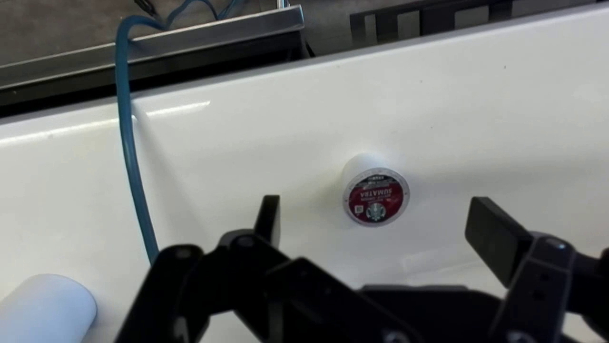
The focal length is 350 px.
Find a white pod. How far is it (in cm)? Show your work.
Position in the image: (375, 186)
Endpoints: (343, 170), (399, 215)
Apparent size = sqrt((399 - 343)^2 + (215 - 170)^2) = 72 px
Actual size: about 5.7 cm
Distance = focal length * actual size / apparent size = 350 * 5.7 / 72 = 27.7 cm
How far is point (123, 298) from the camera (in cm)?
35.4
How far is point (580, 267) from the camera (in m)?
0.110
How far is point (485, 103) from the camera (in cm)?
28.0
